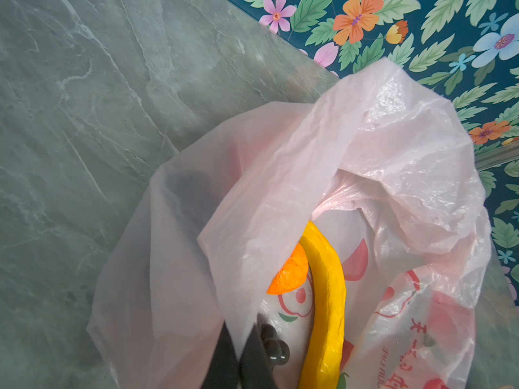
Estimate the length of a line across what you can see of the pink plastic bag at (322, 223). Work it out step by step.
Physical size ≈ 35.2 cm
Endpoints: (129, 223), (488, 223)
Apparent size = 488 - 129 = 359 px
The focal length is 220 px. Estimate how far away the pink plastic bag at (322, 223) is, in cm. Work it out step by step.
Depth = focal length * physical size / apparent size = 220 * 35.2 / 359 = 21.6 cm
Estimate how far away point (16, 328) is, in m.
0.134
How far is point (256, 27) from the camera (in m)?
0.356
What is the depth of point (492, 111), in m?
0.513
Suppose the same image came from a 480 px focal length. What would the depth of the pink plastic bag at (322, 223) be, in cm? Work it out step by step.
Depth = focal length * physical size / apparent size = 480 * 35.2 / 359 = 47.1 cm
